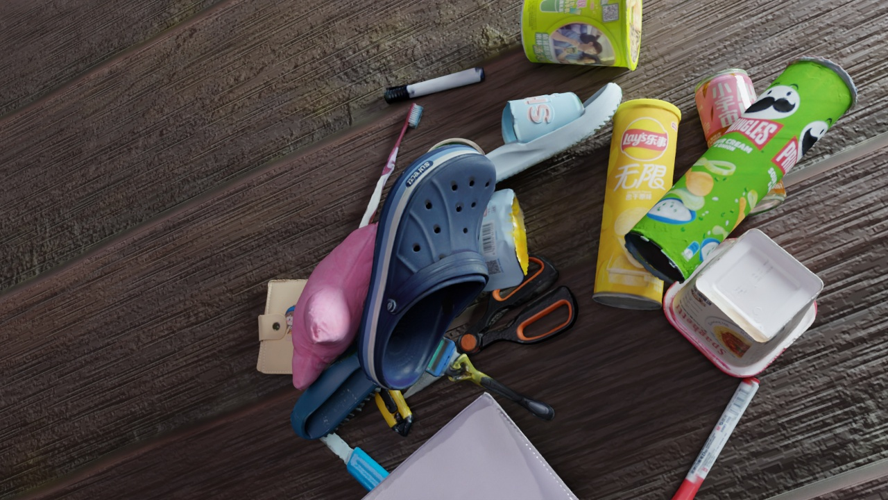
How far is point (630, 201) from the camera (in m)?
0.634
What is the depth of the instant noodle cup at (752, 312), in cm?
59.5
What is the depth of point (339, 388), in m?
0.659
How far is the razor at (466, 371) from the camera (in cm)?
67.7
